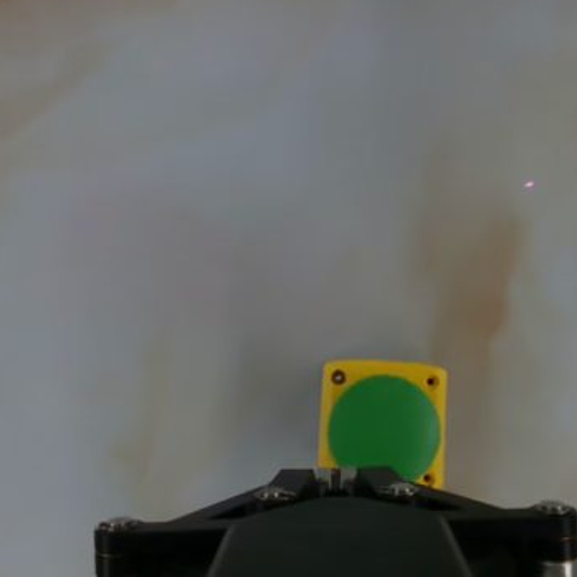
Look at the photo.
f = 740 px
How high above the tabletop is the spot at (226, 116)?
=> 0.0 in.
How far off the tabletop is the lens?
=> 18.9 in.
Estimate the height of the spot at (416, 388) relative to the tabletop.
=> 3.2 in.
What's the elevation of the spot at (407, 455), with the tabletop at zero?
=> 3.3 in.
